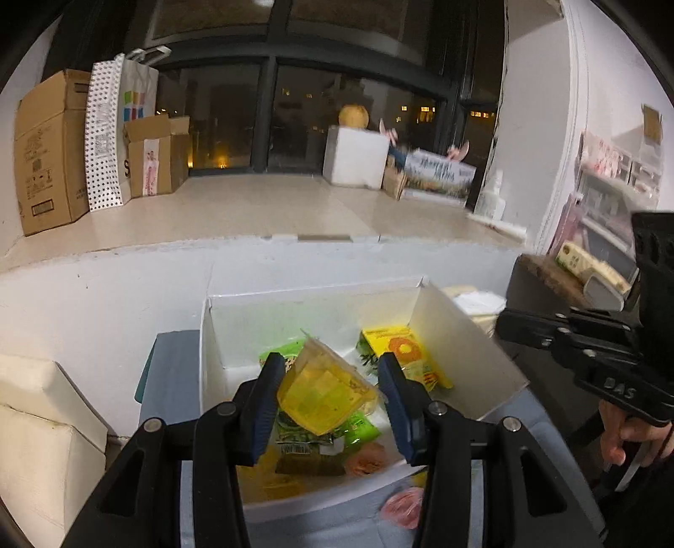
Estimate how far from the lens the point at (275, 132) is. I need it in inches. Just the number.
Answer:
29.2
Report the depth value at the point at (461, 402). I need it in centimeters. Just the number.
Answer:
28.5
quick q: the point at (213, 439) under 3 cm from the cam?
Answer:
no
